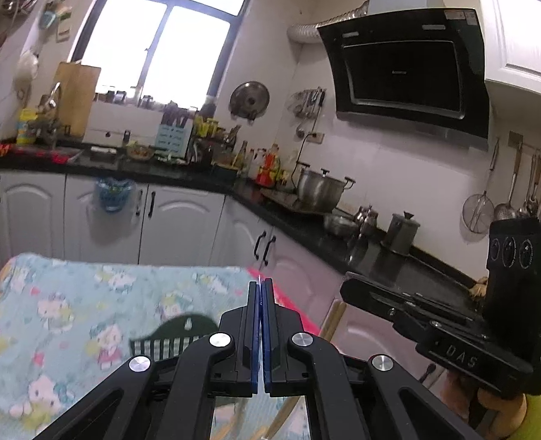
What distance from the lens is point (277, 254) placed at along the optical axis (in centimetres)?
96.0

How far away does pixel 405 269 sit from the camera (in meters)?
0.786

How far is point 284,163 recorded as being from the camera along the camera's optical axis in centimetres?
175.3

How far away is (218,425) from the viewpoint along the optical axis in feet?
0.949

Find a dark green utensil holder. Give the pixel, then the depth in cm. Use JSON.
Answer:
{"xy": [173, 335], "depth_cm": 30.9}

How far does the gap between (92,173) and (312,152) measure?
4.264 feet

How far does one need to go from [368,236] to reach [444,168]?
1.596 ft

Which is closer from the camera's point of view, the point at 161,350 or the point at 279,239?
the point at 161,350

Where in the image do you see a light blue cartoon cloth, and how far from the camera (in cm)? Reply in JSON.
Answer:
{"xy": [62, 330], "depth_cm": 32.4}

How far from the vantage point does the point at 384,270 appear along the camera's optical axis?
718 millimetres

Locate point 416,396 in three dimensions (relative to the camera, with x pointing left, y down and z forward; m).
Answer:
(-0.041, 0.047, 0.049)

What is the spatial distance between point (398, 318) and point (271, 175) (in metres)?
1.457

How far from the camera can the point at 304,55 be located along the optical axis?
1.757 meters

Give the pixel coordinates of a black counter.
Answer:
[298,219]

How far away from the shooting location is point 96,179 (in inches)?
36.41

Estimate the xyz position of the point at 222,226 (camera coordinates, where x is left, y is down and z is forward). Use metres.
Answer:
(0.256, 0.034, 1.341)

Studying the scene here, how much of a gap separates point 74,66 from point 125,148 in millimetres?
690

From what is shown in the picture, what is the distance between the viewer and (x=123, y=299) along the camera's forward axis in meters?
0.492

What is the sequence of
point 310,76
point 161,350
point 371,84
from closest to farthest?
point 161,350 < point 371,84 < point 310,76

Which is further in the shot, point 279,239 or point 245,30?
point 245,30
